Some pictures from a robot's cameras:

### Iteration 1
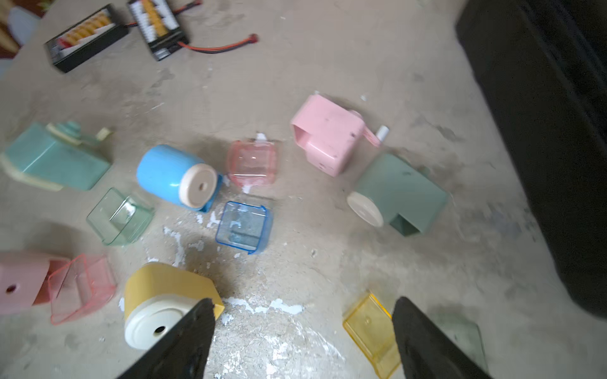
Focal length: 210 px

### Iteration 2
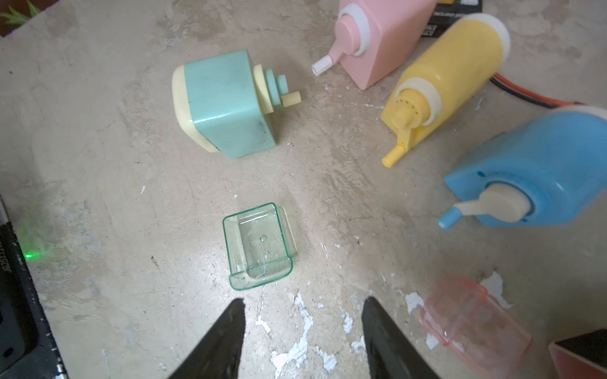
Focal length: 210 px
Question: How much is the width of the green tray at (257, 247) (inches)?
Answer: ~2.6 inches

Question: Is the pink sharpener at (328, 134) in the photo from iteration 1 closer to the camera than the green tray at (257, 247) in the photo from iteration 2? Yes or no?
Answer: No

